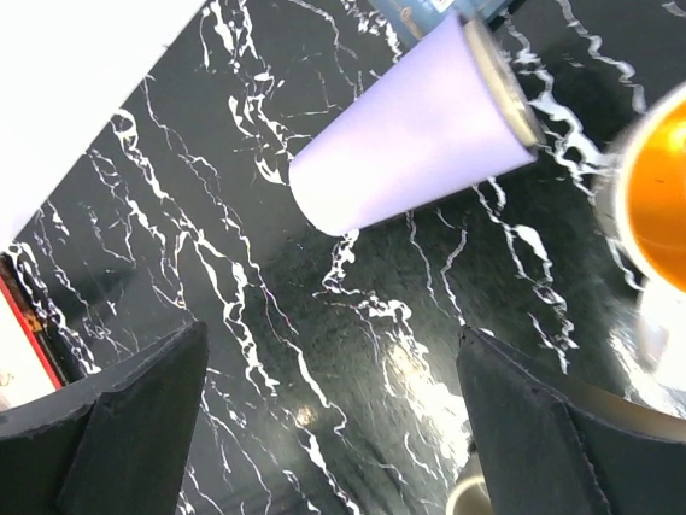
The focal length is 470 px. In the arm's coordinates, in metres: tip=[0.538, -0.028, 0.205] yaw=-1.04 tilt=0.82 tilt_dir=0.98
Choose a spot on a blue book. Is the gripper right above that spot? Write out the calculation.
Blue book: at (415, 5)
Where the gripper would land: (452, 265)
Error right in the picture ~ -0.020 m
Error up in the picture ~ 0.159 m
Picture right, in the arm's axes = (cos(yaw), sin(yaw)) = (cos(-1.04), sin(-1.04)) = (0.506, -0.862)
Picture up, in the arm's axes = (-sin(yaw), cos(yaw)) = (0.862, 0.506)
Move = error right * picture right + error up * picture up = -0.020 * (0.506, -0.862) + 0.159 * (0.862, 0.506) = (0.127, 0.098) m
Goal = tip + move = (0.538, -0.028) + (0.127, 0.098) = (0.665, 0.070) m
Length of the move = sqrt(0.127**2 + 0.098**2) = 0.160 m
Lined up (within 0.02 m)? 0.160 >= 0.02, so no
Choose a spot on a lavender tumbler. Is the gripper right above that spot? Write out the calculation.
Lavender tumbler: at (446, 122)
Where the gripper would land: (452, 265)
Error right in the picture ~ 0.012 m
Error up in the picture ~ 0.080 m
Picture right, in the arm's axes = (cos(yaw), sin(yaw)) = (cos(-1.04), sin(-1.04)) = (0.506, -0.862)
Picture up, in the arm's axes = (-sin(yaw), cos(yaw)) = (0.862, 0.506)
Move = error right * picture right + error up * picture up = 0.012 * (0.506, -0.862) + 0.080 * (0.862, 0.506) = (0.075, 0.030) m
Goal = tip + move = (0.538, -0.028) + (0.075, 0.030) = (0.613, 0.002) m
Length of the move = sqrt(0.075**2 + 0.030**2) = 0.081 m
Lined up (within 0.02 m)? 0.081 >= 0.02, so no
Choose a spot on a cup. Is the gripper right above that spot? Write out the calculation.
Cup: at (656, 191)
Where the gripper would land: (452, 265)
Error right in the picture ~ 0.113 m
Error up in the picture ~ 0.048 m
Picture right, in the arm's axes = (cos(yaw), sin(yaw)) = (cos(-1.04), sin(-1.04)) = (0.506, -0.862)
Picture up, in the arm's axes = (-sin(yaw), cos(yaw)) = (0.862, 0.506)
Move = error right * picture right + error up * picture up = 0.113 * (0.506, -0.862) + 0.048 * (0.862, 0.506) = (0.099, -0.073) m
Goal = tip + move = (0.538, -0.028) + (0.099, -0.073) = (0.637, -0.101) m
Length of the move = sqrt(0.099**2 + (-0.073)**2) = 0.123 m
Lined up (within 0.02 m)? 0.123 >= 0.02, so no
